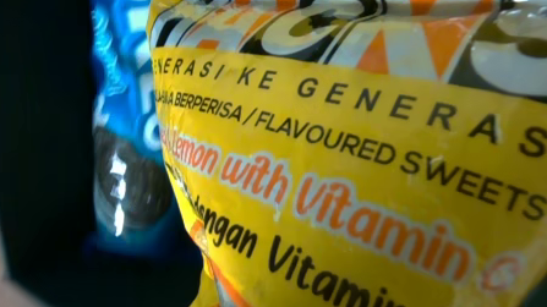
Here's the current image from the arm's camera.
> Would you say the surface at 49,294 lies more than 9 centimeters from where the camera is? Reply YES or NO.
YES
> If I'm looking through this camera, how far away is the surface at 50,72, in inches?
6.3 inches
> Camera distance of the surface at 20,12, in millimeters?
144 millimeters
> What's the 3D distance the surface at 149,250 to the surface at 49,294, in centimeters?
4.3 centimeters
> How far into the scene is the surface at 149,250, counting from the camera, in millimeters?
184 millimeters
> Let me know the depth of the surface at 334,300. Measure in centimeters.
6.3 centimeters
